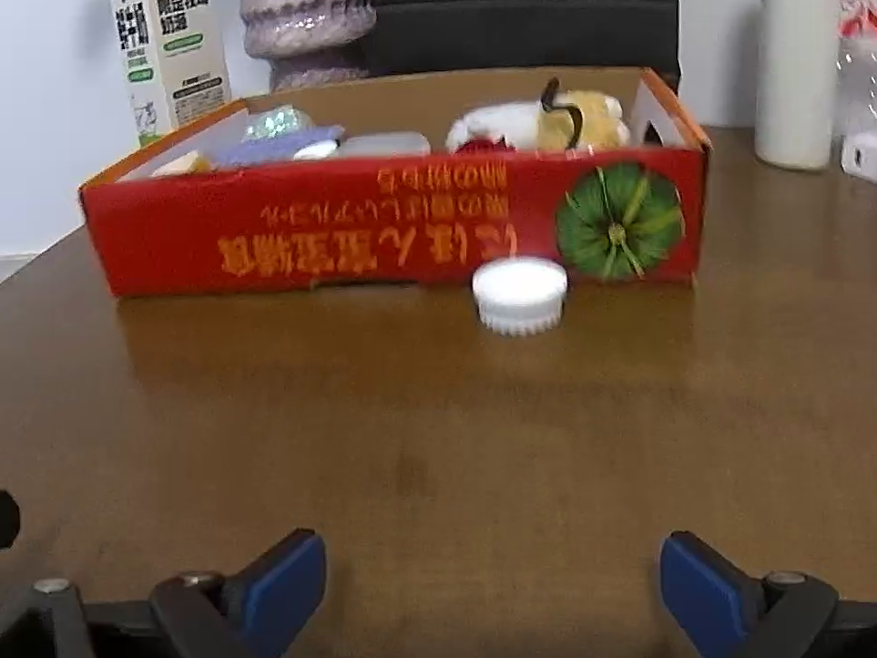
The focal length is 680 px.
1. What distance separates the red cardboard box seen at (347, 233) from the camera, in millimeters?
308 millimeters
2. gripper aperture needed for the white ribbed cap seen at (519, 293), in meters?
0.039 meters
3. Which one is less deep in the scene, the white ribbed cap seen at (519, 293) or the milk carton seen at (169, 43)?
the white ribbed cap
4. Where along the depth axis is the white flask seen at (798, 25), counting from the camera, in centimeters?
40.9 centimeters
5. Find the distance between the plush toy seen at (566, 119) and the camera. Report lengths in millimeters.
398 millimeters
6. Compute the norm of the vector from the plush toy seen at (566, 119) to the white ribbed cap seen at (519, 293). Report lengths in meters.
0.176 meters
